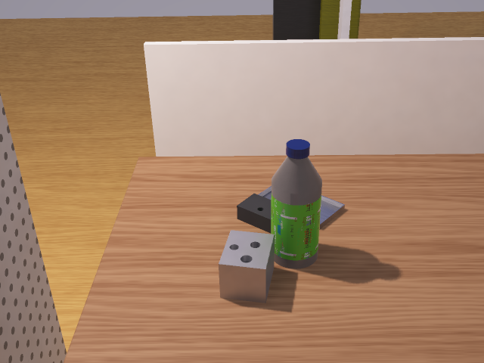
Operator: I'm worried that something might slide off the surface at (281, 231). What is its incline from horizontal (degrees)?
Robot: 90°
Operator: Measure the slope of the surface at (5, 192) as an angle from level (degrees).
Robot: 90°
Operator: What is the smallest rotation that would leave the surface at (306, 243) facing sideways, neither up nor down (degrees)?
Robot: 0°
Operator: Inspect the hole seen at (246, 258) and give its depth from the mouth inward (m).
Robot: 0.01 meters
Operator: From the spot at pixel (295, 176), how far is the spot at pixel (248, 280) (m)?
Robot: 0.14 meters
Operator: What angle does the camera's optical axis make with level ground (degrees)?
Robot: 31°
